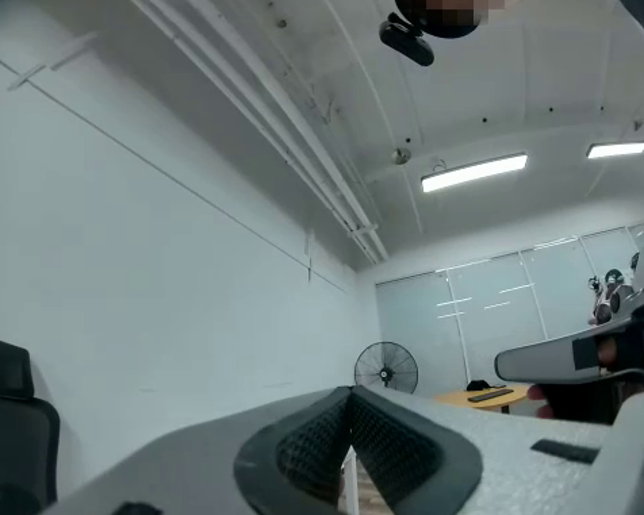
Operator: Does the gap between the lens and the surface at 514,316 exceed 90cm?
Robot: yes
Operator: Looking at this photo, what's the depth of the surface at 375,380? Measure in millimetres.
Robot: 2115mm
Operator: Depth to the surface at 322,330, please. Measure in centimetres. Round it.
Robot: 202cm
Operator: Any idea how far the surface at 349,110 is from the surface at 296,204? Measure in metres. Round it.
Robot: 1.42m
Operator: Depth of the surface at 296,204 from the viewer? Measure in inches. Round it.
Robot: 92in
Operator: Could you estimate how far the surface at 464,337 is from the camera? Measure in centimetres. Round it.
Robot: 212cm
